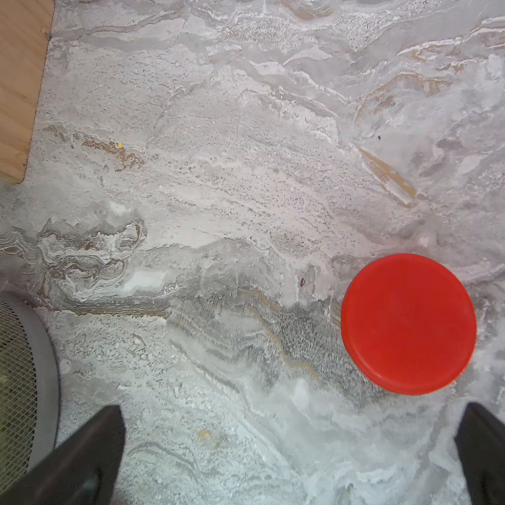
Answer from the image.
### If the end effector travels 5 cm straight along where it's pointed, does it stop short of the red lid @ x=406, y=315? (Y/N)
Y

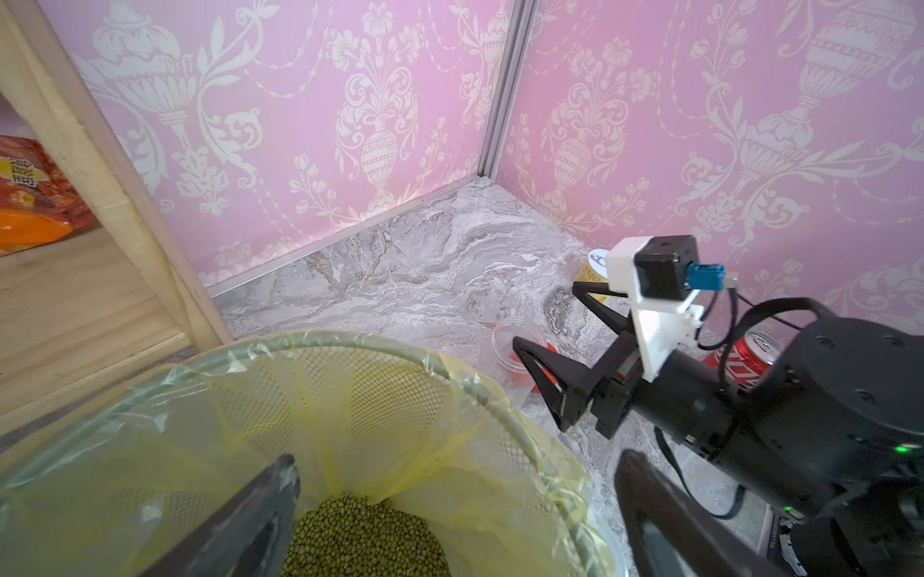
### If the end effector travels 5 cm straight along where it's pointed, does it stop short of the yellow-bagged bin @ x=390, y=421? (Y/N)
Y

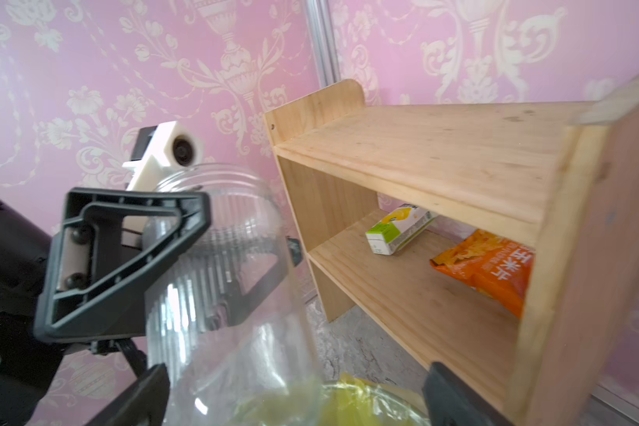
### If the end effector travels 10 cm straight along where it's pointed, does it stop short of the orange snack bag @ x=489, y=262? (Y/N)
Y

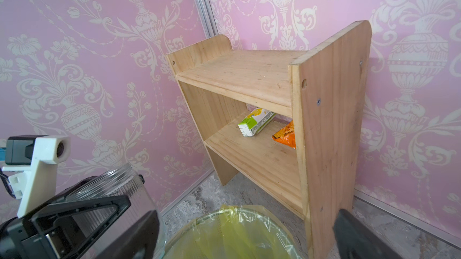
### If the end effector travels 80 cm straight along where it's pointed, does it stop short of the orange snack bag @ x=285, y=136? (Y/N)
N

